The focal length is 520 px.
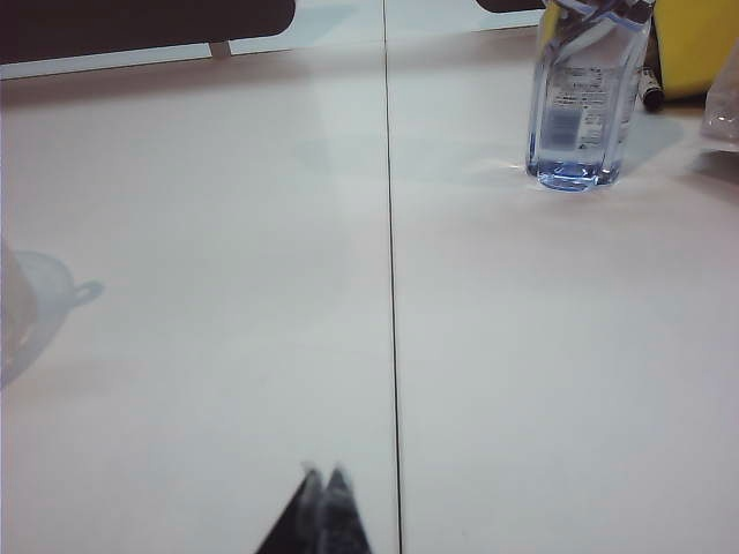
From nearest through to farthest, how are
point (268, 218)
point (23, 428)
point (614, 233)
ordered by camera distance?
point (23, 428) < point (614, 233) < point (268, 218)

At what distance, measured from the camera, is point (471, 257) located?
308 mm

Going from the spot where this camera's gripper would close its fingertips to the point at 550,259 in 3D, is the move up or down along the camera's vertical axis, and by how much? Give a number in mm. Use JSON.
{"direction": "up", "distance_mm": 46}

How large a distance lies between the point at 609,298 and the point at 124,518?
0.802ft

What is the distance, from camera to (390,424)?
228mm

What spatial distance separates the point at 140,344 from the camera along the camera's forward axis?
28.0 cm

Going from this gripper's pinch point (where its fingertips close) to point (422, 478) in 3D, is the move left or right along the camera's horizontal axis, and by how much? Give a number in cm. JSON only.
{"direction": "right", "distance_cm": 2.7}

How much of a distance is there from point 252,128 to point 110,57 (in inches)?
12.70

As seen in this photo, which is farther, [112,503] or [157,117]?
[157,117]

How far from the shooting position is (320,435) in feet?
0.75

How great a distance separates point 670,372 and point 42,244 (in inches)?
15.34

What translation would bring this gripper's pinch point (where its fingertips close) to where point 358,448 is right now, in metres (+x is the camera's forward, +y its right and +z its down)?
(0.125, 0.002, 0.036)

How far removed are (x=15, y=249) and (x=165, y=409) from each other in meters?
0.20

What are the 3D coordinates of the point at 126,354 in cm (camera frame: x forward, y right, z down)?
(27.5, -13.0, 4.2)

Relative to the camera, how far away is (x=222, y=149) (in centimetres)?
45.1

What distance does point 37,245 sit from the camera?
36.4 cm

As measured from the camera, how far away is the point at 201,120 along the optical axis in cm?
50.3

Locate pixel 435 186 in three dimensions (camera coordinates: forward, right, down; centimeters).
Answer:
(37.3, 4.3, -6.3)

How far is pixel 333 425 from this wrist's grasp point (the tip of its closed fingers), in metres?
0.14

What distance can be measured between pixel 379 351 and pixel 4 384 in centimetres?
19.1

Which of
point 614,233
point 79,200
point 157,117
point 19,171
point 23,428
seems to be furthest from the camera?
point 157,117

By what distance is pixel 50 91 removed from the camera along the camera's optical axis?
1.990ft

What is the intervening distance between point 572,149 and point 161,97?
1.411ft

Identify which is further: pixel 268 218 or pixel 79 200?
pixel 79 200

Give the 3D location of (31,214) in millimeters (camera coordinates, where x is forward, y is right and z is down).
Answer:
(397, -259, -46)

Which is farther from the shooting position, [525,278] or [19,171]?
[19,171]

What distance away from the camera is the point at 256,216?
1.203 feet
